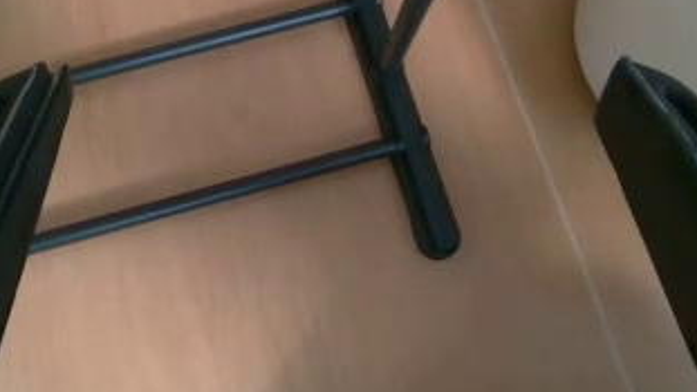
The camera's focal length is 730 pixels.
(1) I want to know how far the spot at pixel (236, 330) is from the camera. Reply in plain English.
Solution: Looks like 28.6 inches.
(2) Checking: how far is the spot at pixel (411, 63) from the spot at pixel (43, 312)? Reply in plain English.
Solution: 18.2 inches
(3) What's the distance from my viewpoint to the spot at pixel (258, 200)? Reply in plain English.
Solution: I'd estimate 29.8 inches.
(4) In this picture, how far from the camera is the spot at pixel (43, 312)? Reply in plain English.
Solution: The spot at pixel (43, 312) sits about 27.9 inches away.
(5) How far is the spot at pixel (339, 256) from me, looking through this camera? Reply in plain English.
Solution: The depth is 29.6 inches.
